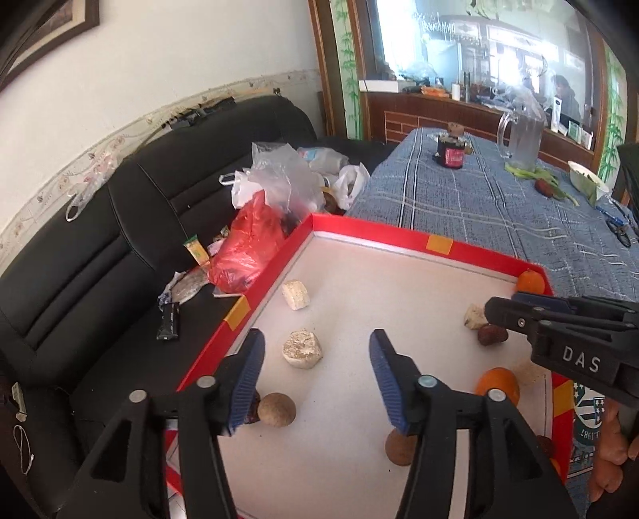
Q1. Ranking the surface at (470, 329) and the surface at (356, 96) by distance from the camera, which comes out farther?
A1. surface at (356, 96)

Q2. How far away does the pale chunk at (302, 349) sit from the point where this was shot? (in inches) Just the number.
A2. 6.0

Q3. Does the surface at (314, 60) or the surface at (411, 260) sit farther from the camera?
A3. surface at (314, 60)

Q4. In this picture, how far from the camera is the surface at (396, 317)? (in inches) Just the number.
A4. 7.2

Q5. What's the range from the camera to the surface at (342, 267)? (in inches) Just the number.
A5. 8.9

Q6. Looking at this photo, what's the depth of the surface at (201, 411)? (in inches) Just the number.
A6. 2.3

